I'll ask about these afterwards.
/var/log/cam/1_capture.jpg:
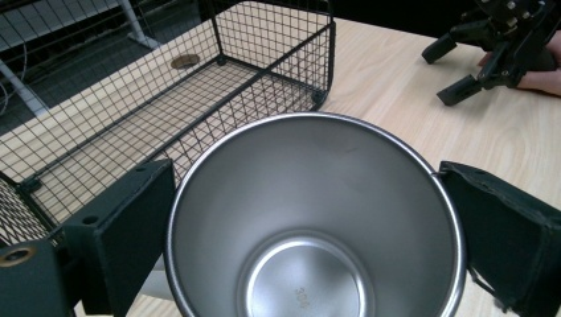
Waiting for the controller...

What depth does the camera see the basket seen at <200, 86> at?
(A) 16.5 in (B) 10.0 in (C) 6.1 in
A
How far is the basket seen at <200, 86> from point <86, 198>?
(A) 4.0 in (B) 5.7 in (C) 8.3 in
C
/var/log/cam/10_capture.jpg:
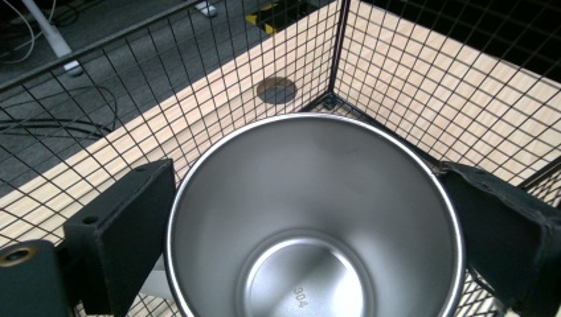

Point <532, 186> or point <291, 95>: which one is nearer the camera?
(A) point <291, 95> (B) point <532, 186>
B
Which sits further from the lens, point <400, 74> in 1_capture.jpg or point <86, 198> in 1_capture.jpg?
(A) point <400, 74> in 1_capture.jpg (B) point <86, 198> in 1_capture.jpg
A
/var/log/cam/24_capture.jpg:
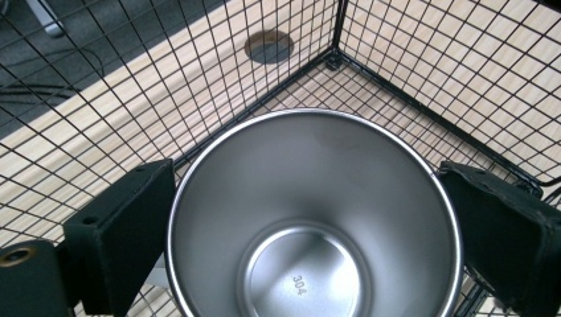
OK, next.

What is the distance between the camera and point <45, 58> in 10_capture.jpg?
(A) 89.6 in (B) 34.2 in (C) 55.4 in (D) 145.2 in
C
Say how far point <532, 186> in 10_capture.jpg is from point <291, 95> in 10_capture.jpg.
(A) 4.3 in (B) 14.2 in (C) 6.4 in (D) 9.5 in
D
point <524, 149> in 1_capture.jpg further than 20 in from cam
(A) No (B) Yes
A
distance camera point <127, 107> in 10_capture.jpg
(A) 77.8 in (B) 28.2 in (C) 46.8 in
C
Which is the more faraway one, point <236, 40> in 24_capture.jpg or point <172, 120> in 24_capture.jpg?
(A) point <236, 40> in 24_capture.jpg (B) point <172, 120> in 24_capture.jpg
A
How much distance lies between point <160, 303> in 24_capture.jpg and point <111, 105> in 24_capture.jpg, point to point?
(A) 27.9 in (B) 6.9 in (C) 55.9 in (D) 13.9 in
B
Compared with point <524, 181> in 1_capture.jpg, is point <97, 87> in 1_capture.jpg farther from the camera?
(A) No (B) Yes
B
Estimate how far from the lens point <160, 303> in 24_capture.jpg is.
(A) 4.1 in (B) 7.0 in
B
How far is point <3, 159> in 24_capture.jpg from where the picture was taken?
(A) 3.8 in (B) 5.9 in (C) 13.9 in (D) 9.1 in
D
